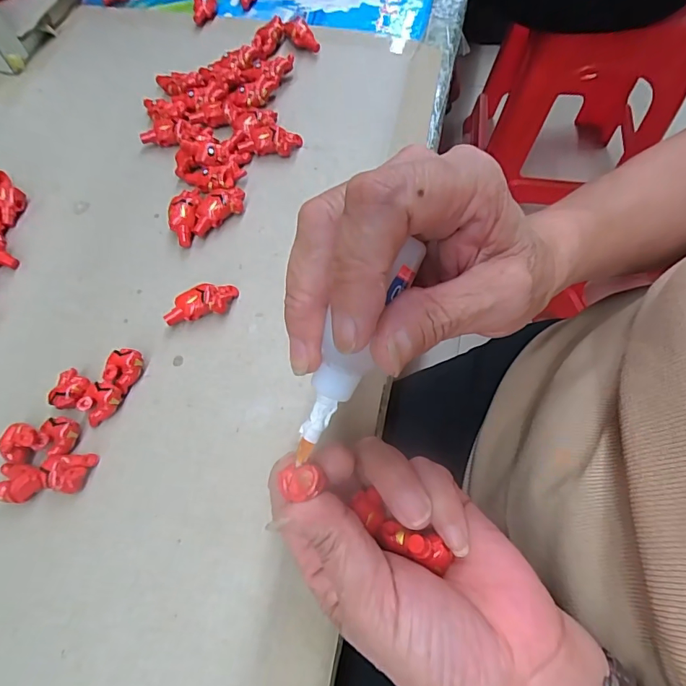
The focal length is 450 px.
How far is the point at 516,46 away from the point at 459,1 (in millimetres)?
890

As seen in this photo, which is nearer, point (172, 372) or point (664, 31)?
point (172, 372)

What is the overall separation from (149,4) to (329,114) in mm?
209

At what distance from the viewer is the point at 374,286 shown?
0.421ft

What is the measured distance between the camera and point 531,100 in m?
0.904

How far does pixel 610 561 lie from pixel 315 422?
166 mm

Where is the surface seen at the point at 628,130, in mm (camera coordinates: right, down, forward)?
(751, -559, 1190)

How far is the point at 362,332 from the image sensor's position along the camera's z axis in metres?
0.134

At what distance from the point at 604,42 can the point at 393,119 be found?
2.302 ft

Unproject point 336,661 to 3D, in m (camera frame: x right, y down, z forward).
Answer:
(-0.003, 0.146, 0.207)

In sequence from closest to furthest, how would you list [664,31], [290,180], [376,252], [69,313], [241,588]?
1. [376,252]
2. [241,588]
3. [69,313]
4. [290,180]
5. [664,31]

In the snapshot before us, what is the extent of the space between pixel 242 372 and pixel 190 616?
0.117 metres

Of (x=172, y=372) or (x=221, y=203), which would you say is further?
(x=221, y=203)

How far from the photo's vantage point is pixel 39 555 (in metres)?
0.215

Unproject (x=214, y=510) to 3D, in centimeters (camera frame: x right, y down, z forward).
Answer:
(-6.3, 8.3, 22.4)

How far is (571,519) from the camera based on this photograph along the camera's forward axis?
0.231 meters

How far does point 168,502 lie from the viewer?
226 mm

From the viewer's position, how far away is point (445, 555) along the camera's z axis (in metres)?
0.182

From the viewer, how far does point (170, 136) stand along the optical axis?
1.009ft

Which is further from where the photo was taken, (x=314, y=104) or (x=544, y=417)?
(x=314, y=104)

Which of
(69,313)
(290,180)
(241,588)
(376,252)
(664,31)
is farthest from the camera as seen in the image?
(664,31)

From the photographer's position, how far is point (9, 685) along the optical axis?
0.194m

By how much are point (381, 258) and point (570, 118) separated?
145.3 cm
